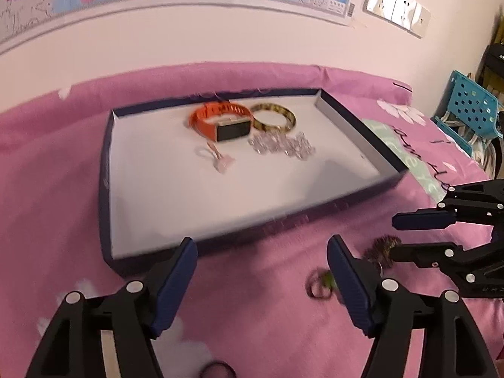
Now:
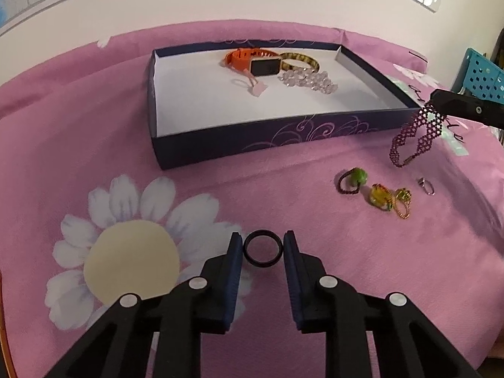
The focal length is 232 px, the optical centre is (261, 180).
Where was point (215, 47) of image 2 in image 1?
[179, 103]
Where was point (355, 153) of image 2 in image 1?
hidden
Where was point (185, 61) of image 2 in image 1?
[147, 122]
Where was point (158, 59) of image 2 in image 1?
[117, 121]
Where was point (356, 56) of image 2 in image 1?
[337, 103]
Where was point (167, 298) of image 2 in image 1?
on the gripper
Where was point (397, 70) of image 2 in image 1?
[381, 109]
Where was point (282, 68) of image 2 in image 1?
[253, 127]
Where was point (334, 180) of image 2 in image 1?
[305, 284]
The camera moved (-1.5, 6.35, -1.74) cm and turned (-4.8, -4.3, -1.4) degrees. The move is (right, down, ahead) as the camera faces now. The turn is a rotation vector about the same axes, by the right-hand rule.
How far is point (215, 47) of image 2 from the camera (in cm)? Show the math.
Match in image 1: (179, 103)
Lens distortion: too large to triangulate
Depth ≈ 26.8 cm
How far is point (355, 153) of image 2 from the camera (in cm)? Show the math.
Match in image 1: hidden, so can't triangulate
Depth ≈ 19.9 cm
